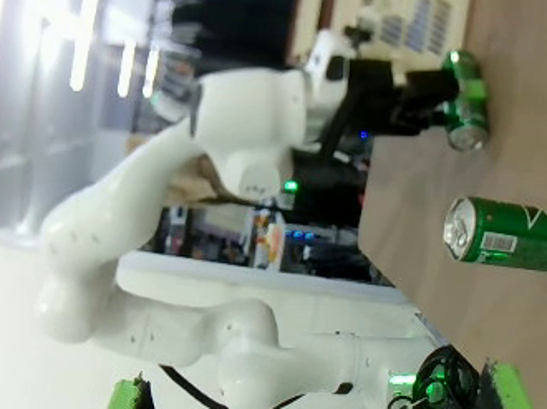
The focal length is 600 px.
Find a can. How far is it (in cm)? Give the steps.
Location: (484, 232)
Opposite edges: (520, 267), (527, 206)
Span in pixels = √((527 − 520)² + (267 − 206)²) = 61 px
Real span ≈ 4.7 cm
Distance from the camera = focal length × real span / span in pixels = 600 × 4.7 / 61 = 46.2 cm
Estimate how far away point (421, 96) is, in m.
0.692
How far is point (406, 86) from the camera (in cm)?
68.8
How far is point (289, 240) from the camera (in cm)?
334.6
